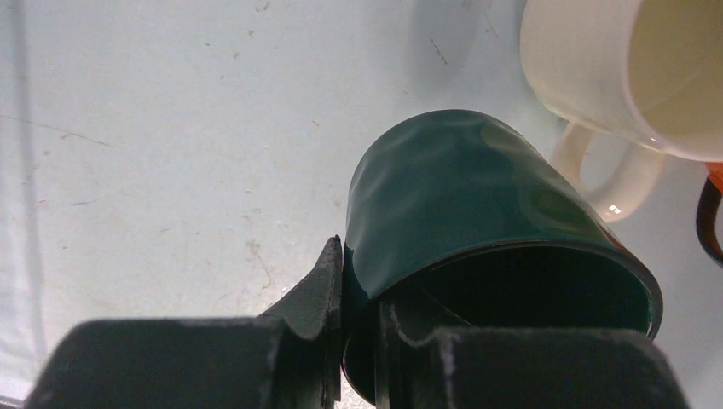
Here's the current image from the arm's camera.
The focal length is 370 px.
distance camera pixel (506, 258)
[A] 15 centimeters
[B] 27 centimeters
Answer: [A] 15 centimeters
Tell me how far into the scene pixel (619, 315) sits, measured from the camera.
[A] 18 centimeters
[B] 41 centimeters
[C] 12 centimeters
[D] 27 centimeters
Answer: [C] 12 centimeters
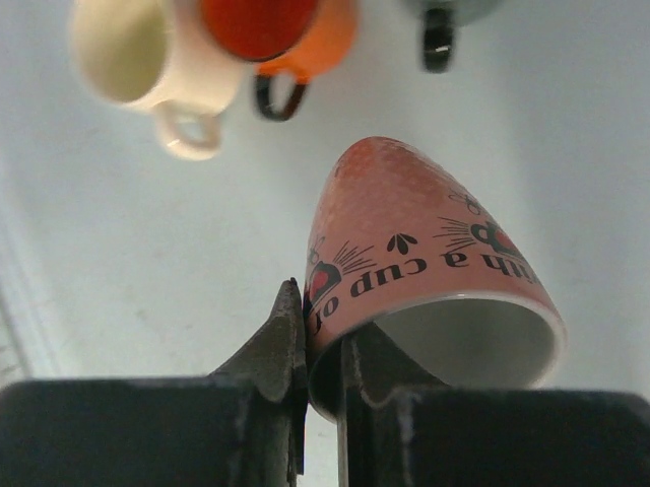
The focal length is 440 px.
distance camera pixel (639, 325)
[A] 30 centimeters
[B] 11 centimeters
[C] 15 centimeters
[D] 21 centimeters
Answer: [A] 30 centimeters
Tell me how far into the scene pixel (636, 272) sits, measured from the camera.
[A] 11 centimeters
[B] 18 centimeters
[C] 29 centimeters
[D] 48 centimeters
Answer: [C] 29 centimeters
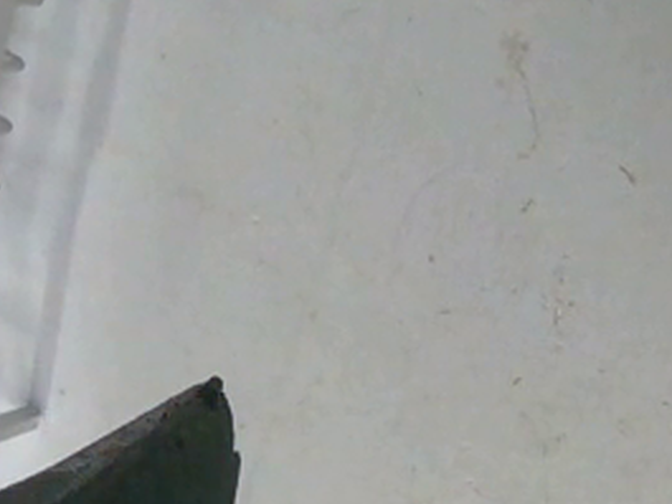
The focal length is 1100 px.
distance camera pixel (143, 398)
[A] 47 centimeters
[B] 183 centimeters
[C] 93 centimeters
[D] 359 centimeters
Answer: [A] 47 centimeters
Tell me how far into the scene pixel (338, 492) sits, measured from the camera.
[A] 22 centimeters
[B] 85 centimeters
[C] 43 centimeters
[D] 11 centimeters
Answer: [C] 43 centimeters
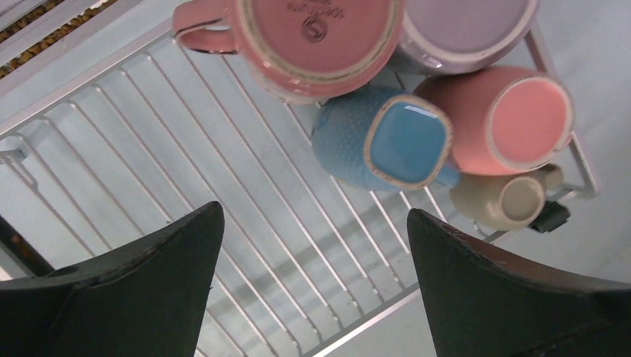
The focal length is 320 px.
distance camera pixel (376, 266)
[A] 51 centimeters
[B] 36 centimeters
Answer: [B] 36 centimeters
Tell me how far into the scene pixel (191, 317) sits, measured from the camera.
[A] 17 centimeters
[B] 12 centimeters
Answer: [B] 12 centimeters
